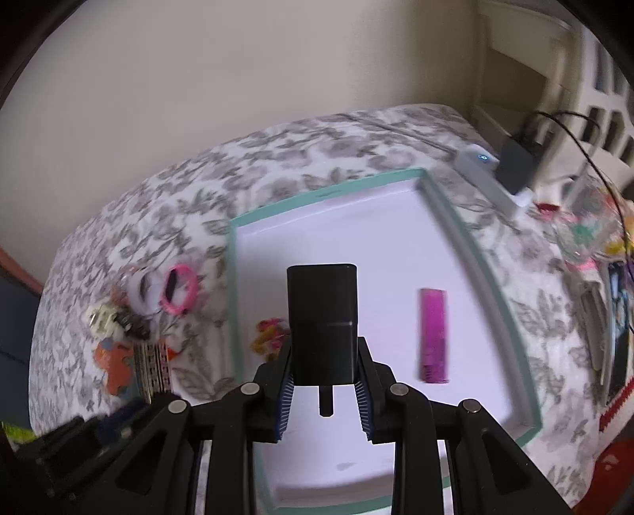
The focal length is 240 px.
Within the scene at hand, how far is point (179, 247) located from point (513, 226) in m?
0.434

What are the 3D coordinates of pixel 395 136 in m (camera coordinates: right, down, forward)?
(0.114, -0.221, 0.320)

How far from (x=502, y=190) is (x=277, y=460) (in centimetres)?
36.3

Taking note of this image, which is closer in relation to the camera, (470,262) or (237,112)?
(470,262)

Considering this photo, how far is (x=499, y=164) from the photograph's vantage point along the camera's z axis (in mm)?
202

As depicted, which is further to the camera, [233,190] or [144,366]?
[233,190]

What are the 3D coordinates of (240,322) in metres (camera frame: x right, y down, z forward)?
(-0.080, 0.042, 0.229)

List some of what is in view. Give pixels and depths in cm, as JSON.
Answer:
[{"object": "black charger block", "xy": [323, 316], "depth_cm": 9.6}]

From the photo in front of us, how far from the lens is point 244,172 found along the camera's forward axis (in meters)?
0.339

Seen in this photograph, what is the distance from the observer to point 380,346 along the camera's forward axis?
0.634ft

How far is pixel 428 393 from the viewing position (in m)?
0.168

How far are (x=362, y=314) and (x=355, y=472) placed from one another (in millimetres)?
138

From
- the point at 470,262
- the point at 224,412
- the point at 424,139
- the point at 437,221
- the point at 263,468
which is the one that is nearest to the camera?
the point at 224,412

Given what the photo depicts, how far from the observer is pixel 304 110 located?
38.8 centimetres

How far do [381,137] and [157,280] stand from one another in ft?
1.259

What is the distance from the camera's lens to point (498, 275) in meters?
0.200

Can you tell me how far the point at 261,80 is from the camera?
323 millimetres

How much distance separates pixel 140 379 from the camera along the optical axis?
0.106m
